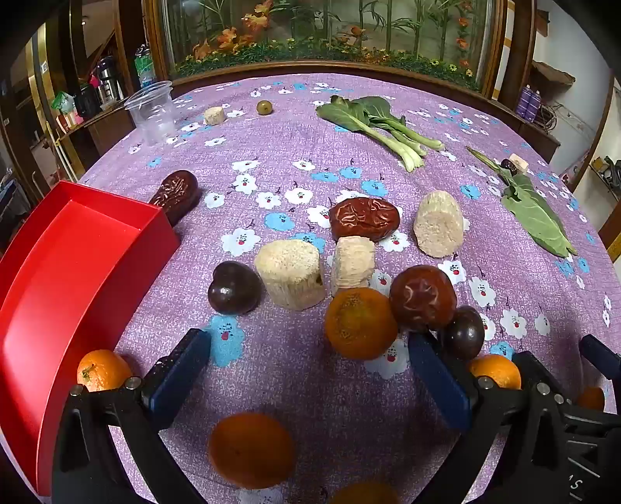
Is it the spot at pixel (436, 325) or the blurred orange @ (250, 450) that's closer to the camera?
the blurred orange @ (250, 450)
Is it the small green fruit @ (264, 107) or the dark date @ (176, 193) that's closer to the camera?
the dark date
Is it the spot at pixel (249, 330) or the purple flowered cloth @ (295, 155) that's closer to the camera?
the spot at pixel (249, 330)
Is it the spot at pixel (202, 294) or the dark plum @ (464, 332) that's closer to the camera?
the dark plum @ (464, 332)
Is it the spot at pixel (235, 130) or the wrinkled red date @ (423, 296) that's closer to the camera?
the wrinkled red date @ (423, 296)
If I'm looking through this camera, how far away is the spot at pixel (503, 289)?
~5.0 inches
